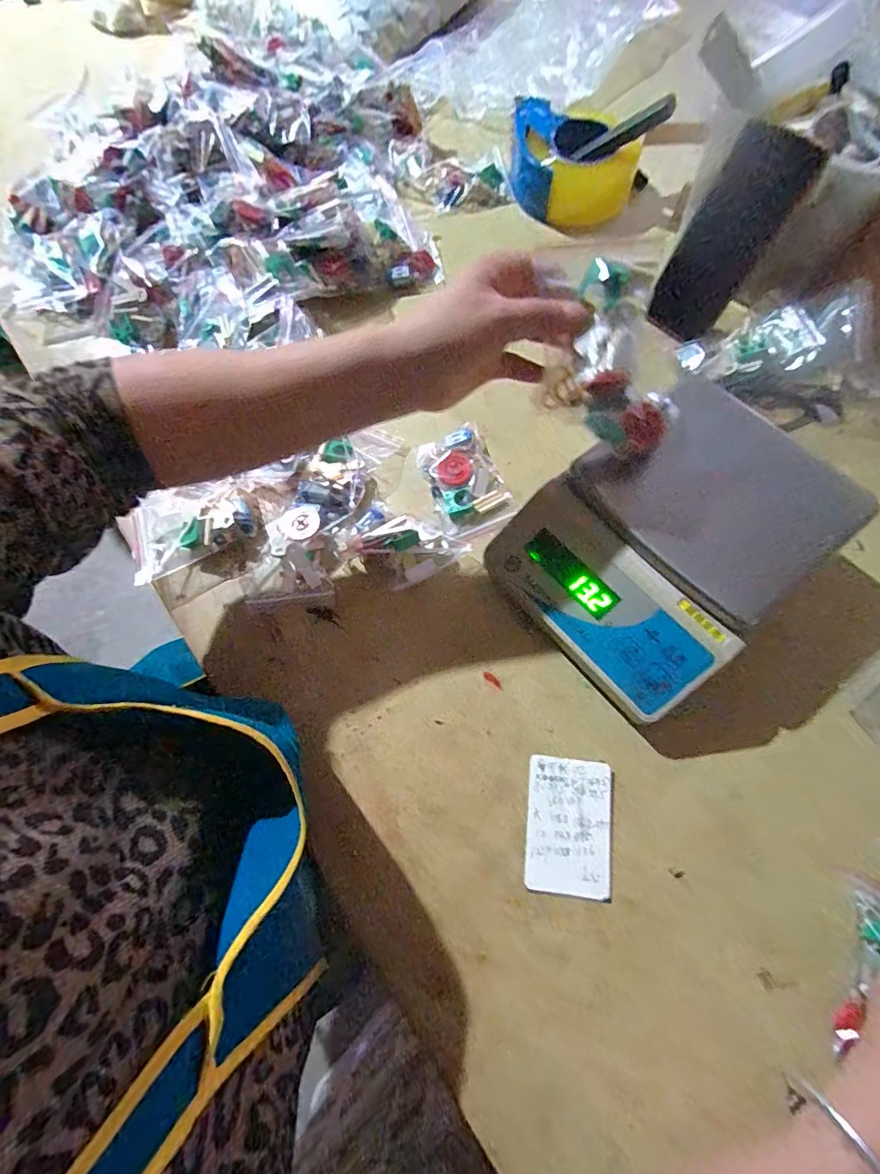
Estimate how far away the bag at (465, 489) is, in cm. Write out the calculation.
Edges: (443, 438), (488, 530)
True size ≈ 9.8 cm
Size in the image = √((488 - 443)² + (530 - 438)²) = 102 px
Focal length ≈ 470 px
Depth = focal length × true size / size in the image = 470 × 9.8 / 102 = 45.2 cm
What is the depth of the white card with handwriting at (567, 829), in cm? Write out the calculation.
Edges: (572, 758), (565, 897)
True size ≈ 10.2 cm
Size in the image = √((572 - 565)² + (897 - 758)²) = 139 px
Depth = focal length × true size / size in the image = 470 × 10.2 / 139 = 34.5 cm
